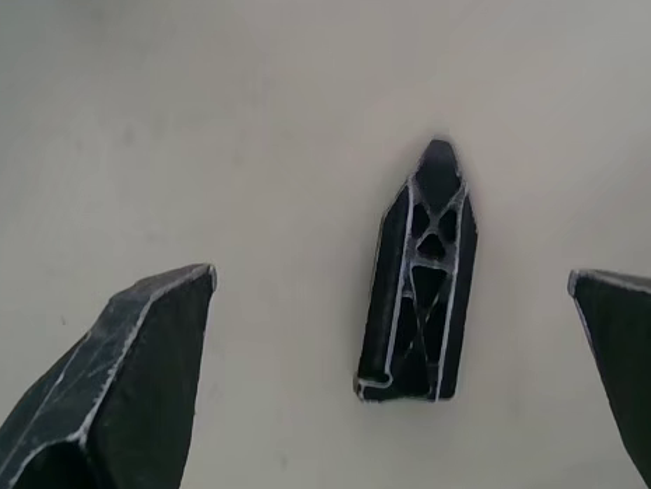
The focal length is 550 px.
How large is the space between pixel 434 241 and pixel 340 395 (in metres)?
0.051

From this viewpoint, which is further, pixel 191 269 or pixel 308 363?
pixel 308 363

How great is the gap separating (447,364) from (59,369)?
4.03 inches

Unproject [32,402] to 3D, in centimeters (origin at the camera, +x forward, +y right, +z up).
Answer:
(6.4, -3.3, -1.8)

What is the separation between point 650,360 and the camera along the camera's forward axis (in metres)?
0.077

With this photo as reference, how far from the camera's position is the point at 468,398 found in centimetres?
15.3

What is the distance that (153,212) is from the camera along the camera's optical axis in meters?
0.171

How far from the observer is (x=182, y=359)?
88 millimetres

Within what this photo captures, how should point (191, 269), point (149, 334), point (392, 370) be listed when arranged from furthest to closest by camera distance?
1. point (392, 370)
2. point (191, 269)
3. point (149, 334)

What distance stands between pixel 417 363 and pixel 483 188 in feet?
0.176

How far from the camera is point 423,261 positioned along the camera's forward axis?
148 millimetres

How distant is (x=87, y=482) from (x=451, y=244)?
10.8 cm

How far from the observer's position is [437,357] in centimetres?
14.6

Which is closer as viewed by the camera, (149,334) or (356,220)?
(149,334)

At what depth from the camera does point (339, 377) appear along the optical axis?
159mm

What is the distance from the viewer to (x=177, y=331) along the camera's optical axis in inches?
3.38

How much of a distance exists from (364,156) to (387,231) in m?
0.025

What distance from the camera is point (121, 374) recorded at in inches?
2.62

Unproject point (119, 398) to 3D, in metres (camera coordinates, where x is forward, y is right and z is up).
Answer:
(0.066, -0.024, -0.018)

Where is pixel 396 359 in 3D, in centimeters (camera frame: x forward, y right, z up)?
(14.6, 1.9, -3.0)

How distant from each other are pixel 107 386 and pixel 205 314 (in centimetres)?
4.0

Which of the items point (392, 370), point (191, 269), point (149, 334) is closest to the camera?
point (149, 334)

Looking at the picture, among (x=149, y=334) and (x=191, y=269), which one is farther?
(x=191, y=269)
